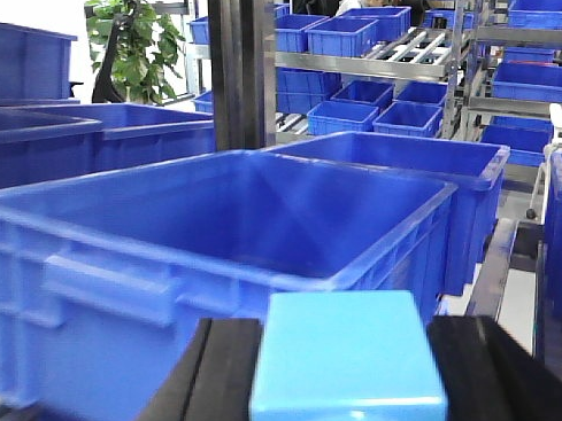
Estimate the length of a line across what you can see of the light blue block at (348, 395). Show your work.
Physical span ~ 2.9 cm
Opposite edges: (252, 395), (444, 395)
Span in the image = 444 - 252 = 192 px
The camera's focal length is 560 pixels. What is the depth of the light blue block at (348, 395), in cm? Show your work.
Distance from the camera = focal length * physical span / span in the image = 560 * 2.9 / 192 = 8.5 cm
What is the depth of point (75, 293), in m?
0.36
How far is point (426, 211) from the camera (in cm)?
55.4
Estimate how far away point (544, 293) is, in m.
0.76
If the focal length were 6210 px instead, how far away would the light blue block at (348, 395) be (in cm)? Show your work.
Distance from the camera = focal length * physical span / span in the image = 6210 * 2.9 / 192 = 93.8 cm
